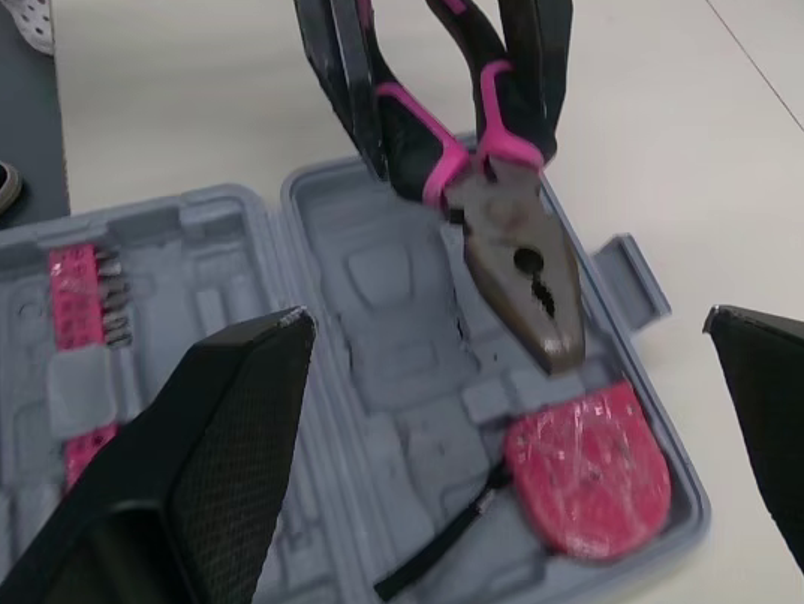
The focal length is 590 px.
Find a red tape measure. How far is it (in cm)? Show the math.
Location: (587, 472)
Edge pixels: (561, 404), (623, 555)
Apparent span = √((623 − 561)² + (555 − 404)²) = 163 px
True span ≈ 5.6 cm
Distance from the camera = focal length × true span / apparent span = 590 × 5.6 / 163 = 20.3 cm
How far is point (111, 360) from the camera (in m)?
0.212
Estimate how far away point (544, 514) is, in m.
0.208
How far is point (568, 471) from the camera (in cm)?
21.5
